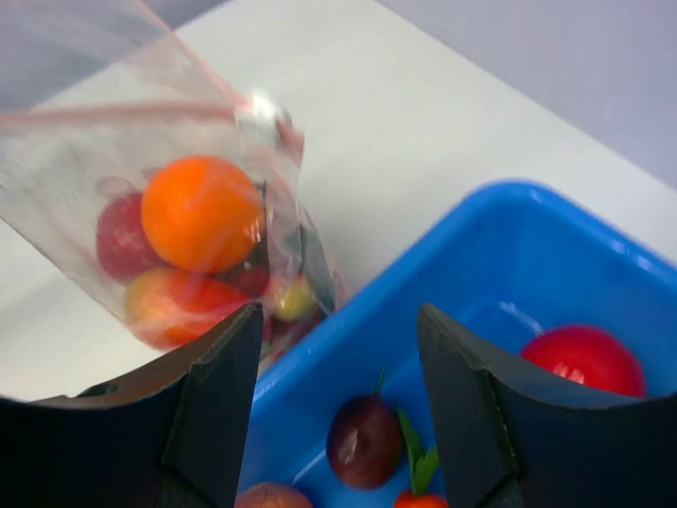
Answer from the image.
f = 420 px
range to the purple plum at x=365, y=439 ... 29.0 cm.
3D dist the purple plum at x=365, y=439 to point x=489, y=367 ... 22.9 cm.
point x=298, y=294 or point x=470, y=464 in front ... Point x=470, y=464.
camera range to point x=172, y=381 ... 7.9 cm.
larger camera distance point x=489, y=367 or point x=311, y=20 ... Point x=311, y=20.
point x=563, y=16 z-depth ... 39.3 cm.
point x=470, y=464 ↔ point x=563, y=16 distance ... 45.1 cm.
